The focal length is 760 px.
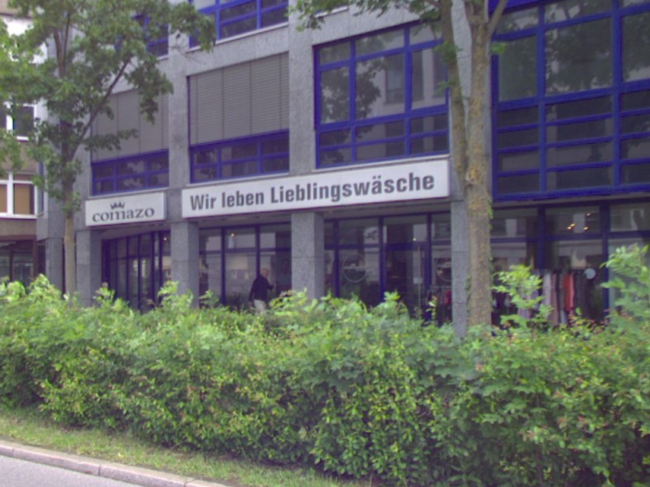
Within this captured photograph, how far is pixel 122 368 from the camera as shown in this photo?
6995 millimetres

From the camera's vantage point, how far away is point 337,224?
20.1 meters

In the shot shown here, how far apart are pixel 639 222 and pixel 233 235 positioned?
10620mm

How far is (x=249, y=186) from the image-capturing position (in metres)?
18.0

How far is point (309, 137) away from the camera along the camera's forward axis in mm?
17474

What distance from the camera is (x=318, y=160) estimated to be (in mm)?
17466

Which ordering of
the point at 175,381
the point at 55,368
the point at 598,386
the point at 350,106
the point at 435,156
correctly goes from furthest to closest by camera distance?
the point at 350,106 → the point at 435,156 → the point at 55,368 → the point at 175,381 → the point at 598,386

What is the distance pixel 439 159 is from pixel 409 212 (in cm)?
307

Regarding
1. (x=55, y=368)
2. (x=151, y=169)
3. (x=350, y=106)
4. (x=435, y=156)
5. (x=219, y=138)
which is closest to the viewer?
(x=55, y=368)

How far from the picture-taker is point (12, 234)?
30.7 m

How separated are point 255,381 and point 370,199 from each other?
1075cm

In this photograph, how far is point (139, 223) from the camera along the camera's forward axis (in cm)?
1995

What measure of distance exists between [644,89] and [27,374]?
38.9ft

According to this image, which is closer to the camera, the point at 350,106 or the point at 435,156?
the point at 435,156

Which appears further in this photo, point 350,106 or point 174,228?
point 174,228

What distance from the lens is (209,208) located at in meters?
18.6

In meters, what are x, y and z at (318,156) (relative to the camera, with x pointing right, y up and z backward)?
(-0.20, 1.92, -17.47)

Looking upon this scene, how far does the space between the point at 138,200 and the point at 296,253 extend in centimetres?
446

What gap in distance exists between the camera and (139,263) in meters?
24.4

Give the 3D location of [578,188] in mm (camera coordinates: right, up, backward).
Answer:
(4559, 983, -15218)

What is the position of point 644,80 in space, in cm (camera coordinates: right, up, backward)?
(548, 276, -1478)

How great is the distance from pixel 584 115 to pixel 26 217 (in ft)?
77.8

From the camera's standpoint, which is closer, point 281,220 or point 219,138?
point 219,138
